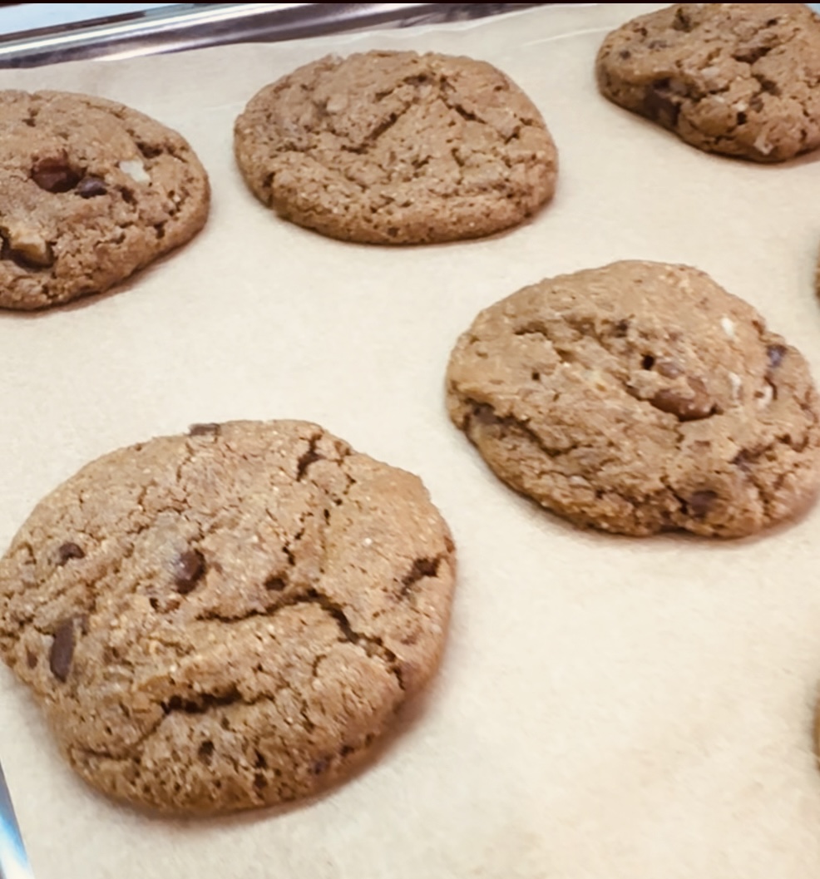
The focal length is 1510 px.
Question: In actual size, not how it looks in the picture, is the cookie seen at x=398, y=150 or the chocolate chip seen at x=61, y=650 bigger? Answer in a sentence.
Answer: my pick is the cookie

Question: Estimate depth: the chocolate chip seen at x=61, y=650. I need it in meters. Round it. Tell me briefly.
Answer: Around 0.27 m.

